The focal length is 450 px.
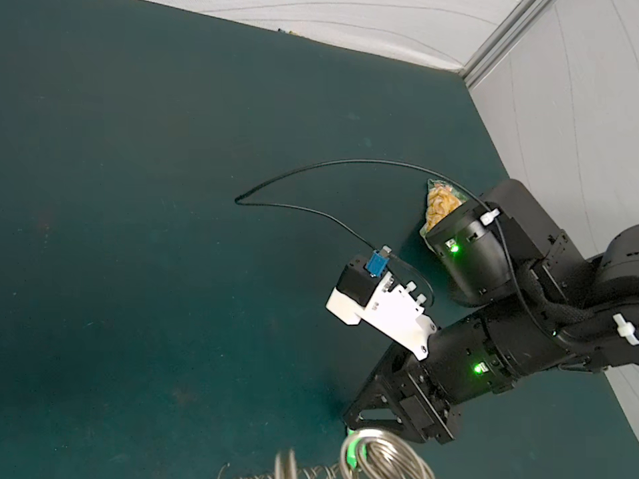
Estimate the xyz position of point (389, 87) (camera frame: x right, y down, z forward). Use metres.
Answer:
(0.108, -0.223, 0.755)

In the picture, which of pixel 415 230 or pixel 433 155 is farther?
pixel 433 155

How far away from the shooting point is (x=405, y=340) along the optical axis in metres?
0.355

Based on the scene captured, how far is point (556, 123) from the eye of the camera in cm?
80.8

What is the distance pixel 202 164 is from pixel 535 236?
340mm

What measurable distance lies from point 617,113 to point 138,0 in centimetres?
69.5

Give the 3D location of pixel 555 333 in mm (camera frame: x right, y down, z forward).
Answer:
(146, 56, 288)

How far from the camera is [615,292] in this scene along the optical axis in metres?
0.272

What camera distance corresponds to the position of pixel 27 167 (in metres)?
0.396

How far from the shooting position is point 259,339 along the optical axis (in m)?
0.427

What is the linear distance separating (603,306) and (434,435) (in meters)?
0.148

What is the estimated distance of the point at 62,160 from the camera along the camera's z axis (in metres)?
0.415

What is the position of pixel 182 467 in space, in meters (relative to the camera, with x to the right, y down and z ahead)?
(-0.111, 0.172, 0.338)

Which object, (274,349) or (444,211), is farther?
(444,211)

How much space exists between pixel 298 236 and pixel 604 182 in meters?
0.522

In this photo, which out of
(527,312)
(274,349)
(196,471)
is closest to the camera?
(527,312)

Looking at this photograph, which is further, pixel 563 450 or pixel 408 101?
pixel 408 101

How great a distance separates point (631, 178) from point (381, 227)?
0.404 metres

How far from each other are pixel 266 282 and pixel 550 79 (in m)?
0.638

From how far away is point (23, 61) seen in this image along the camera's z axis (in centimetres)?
44.7

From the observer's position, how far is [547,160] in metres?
0.817

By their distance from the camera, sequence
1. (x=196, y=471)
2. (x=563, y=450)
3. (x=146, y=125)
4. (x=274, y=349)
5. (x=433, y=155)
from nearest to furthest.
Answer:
(x=196, y=471)
(x=274, y=349)
(x=146, y=125)
(x=563, y=450)
(x=433, y=155)

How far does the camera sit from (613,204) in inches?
28.67
